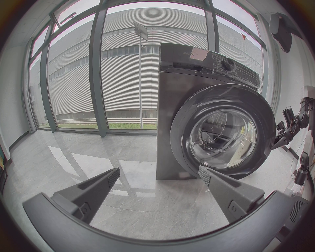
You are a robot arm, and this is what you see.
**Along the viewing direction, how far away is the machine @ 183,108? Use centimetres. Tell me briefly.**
Measured from the camera, the machine @ 183,108 is 31.8 cm away.

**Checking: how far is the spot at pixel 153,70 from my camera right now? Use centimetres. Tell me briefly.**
The spot at pixel 153,70 has a depth from the camera of 90.5 cm.

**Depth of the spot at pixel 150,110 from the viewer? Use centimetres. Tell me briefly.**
In camera coordinates, the spot at pixel 150,110 has a depth of 113.7 cm.

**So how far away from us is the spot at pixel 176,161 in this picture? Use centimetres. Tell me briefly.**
The depth of the spot at pixel 176,161 is 49.1 cm.

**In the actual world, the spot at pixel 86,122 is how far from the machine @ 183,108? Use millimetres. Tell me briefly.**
The distance separating the spot at pixel 86,122 and the machine @ 183,108 is roughly 1546 mm.

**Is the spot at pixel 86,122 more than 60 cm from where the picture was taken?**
Yes

